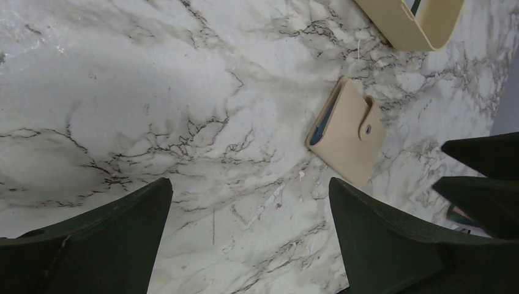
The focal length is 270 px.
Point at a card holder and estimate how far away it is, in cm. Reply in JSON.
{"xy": [346, 135], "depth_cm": 25.6}
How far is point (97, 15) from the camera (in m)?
0.133
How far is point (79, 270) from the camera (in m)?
0.073
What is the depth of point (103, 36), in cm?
13.7
